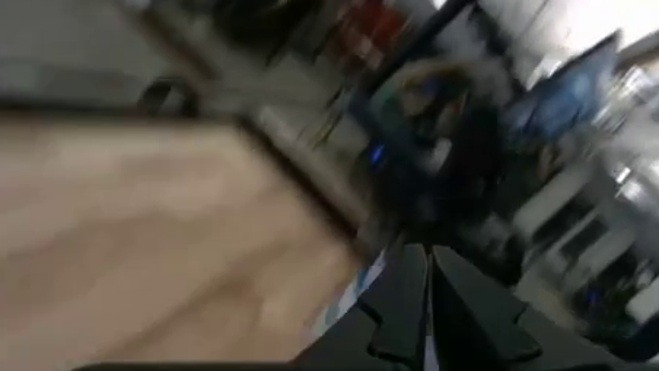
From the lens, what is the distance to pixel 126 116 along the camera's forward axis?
527 mm

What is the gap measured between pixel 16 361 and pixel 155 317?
0.300ft

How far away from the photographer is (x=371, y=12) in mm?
4021

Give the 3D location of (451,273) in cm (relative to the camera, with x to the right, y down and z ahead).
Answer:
(2.3, 1.7, 8.6)

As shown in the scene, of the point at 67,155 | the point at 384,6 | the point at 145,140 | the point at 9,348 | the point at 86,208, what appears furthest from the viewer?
the point at 384,6

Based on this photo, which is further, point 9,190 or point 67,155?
point 67,155

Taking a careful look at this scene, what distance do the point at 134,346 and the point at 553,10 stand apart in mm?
4154

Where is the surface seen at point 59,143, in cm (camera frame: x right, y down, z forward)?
(-22.7, -3.5, 42.7)

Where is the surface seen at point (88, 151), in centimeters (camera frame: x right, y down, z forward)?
(-21.2, -3.0, 44.4)

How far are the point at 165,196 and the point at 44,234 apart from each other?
12.6cm

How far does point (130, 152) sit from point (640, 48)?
3.923m

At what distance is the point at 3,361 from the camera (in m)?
0.276

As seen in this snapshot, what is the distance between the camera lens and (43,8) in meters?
2.214

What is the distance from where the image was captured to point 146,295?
0.369m

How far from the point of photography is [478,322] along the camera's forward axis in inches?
2.64

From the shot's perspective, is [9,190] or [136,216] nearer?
[9,190]

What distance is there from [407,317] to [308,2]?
424.8 centimetres

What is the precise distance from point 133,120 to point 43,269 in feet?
0.764

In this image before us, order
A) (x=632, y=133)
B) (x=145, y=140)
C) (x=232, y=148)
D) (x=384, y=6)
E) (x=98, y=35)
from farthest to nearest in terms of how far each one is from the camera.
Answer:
(x=384, y=6)
(x=632, y=133)
(x=98, y=35)
(x=232, y=148)
(x=145, y=140)

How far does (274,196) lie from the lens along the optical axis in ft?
2.004

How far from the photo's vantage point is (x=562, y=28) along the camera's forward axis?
363.9cm

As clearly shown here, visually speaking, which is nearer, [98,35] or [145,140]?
[145,140]

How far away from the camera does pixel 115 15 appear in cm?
263.1
